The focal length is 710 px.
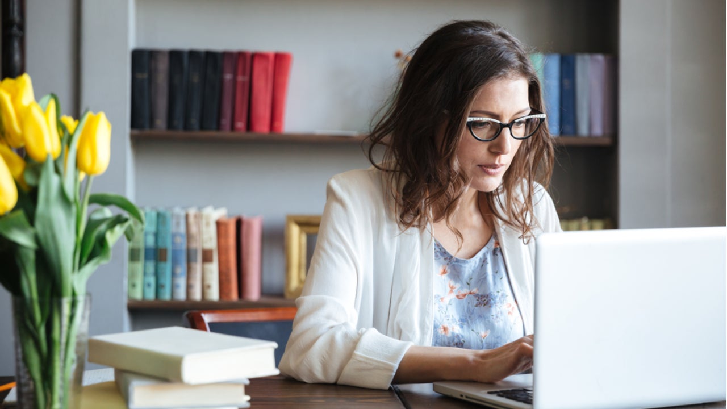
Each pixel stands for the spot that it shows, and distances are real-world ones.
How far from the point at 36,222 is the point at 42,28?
218 cm

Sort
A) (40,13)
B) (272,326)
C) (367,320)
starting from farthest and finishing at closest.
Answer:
(40,13)
(272,326)
(367,320)

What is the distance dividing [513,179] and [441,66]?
35cm

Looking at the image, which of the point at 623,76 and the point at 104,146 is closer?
the point at 104,146

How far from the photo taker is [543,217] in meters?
1.71

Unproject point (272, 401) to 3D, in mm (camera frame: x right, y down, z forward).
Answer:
(-132, 288, 1038)

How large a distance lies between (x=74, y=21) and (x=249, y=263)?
110 cm

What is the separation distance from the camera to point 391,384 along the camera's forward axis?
120cm

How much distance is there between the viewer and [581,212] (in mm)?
2928

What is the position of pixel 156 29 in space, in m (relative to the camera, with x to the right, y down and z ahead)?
(-0.81, -0.69, 2.79)

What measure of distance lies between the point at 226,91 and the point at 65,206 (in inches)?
74.9

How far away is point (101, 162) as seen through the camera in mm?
762

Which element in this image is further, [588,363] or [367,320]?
[367,320]

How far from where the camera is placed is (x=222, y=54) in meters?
2.59

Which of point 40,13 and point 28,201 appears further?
point 40,13

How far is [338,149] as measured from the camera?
2.86m

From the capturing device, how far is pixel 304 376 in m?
1.19

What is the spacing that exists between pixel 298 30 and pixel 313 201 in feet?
2.24

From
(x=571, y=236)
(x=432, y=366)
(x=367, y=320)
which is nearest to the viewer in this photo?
(x=571, y=236)

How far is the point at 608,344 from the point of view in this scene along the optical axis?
90 centimetres

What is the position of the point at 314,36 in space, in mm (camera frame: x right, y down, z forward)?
(-193, -668, 2828)

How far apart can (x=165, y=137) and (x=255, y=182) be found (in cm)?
39

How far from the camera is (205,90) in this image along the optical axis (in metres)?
2.60
